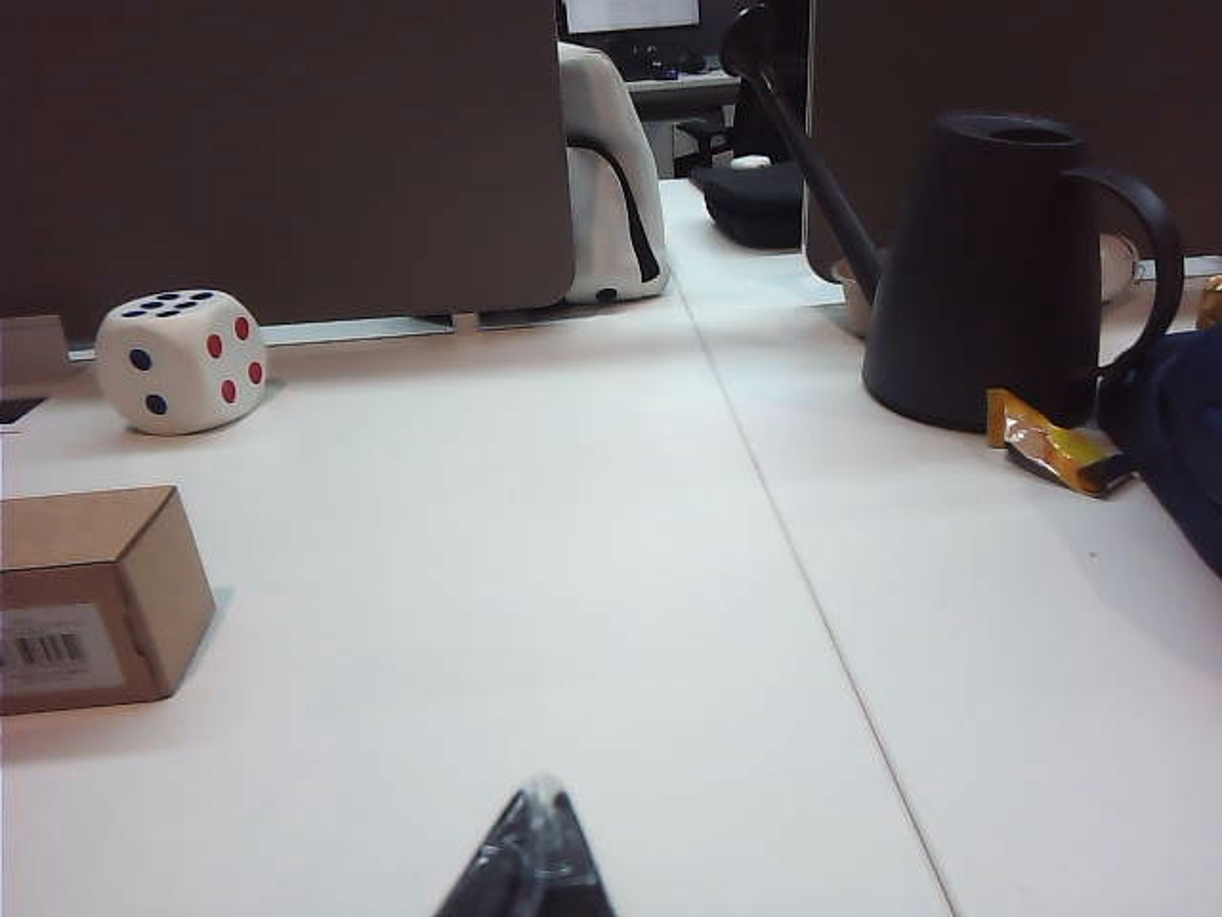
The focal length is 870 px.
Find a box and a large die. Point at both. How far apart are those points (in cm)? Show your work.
Box: at (104, 583), depth: about 33.2 cm
Large die: at (180, 352), depth: about 56.8 cm
Gap in the image plane: about 14.7 cm
Depth gap = 56.8 - 33.2 = 23.6 cm
Straight-line distance = sqrt(gap in the image plane^2 + depth gap^2) = sqrt(14.7^2 + 23.6^2) = 27.8 cm
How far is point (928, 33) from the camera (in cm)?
63.9
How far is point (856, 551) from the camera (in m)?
0.424
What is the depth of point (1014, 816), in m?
0.283
